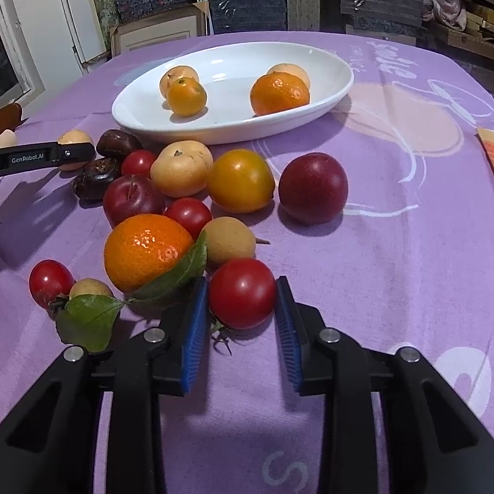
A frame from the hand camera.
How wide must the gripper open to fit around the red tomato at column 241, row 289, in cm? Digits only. 2.8
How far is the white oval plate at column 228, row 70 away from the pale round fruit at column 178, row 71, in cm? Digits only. 10.1
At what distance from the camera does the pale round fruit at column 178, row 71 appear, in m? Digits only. 0.253
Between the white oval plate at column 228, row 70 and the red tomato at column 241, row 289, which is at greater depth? white oval plate
